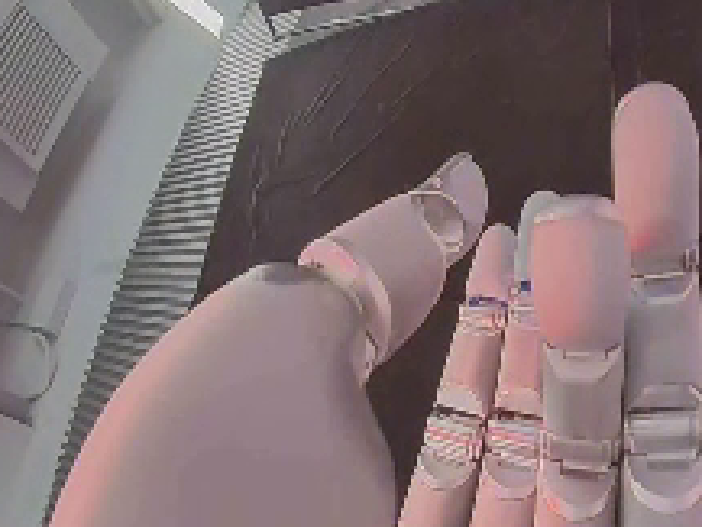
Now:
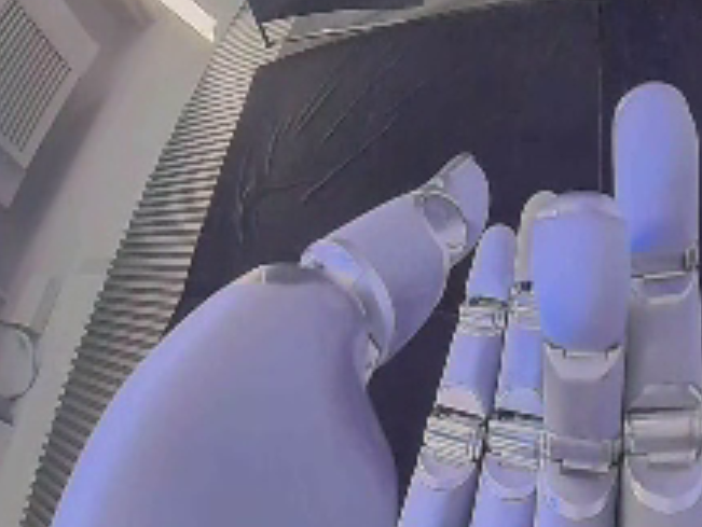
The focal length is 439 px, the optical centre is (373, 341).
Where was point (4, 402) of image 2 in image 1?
[23, 404]
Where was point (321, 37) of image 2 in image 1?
[329, 27]
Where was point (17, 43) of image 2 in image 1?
[26, 48]
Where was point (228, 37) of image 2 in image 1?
[235, 33]
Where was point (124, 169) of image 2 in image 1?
[136, 169]
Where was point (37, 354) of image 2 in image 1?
[54, 355]
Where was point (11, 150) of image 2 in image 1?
[23, 154]
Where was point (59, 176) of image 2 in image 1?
[72, 178]
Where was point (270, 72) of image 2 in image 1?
[278, 66]
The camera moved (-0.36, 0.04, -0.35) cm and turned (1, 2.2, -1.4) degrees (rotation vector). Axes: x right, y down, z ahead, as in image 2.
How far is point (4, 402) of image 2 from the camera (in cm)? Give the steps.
Match in image 1: (23, 404)
Lens distortion: too large to triangulate
Depth by eye ~ 123.8 cm
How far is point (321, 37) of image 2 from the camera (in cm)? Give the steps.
Match in image 1: (329, 27)
Lens distortion: too large to triangulate
Depth by eye ~ 138.4 cm
